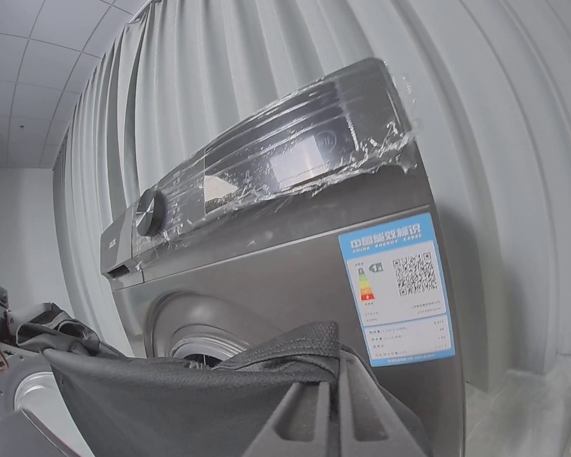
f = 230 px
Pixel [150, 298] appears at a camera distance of 12.7 inches.
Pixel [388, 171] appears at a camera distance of 5.5 inches.
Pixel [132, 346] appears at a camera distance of 16.6 inches.
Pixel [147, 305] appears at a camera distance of 13.1 inches.
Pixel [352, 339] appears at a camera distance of 6.5 inches.
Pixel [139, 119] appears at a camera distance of 48.0 inches.
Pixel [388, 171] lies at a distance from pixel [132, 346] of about 22.6 inches.
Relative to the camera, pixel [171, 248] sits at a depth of 10.3 inches.
